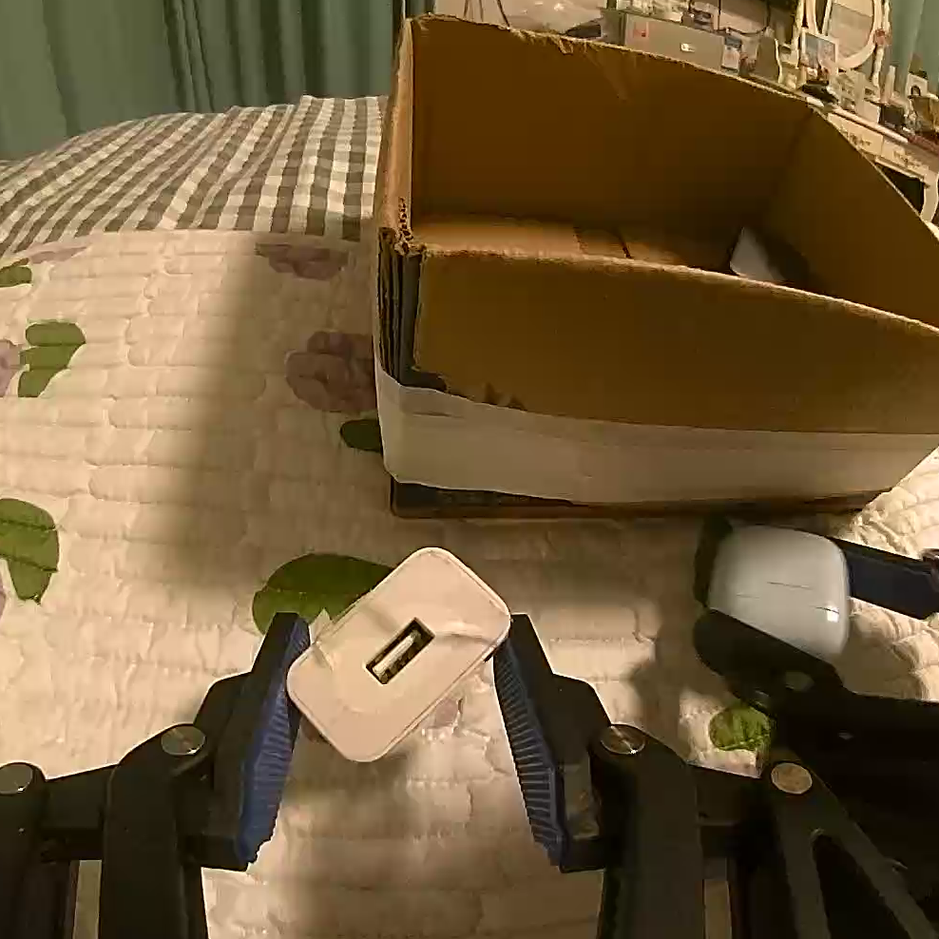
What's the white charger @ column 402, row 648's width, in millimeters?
23 millimeters

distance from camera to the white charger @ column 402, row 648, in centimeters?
10.1 centimeters

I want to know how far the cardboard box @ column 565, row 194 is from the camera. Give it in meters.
0.271 meters

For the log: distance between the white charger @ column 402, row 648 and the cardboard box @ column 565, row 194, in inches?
10.3 inches

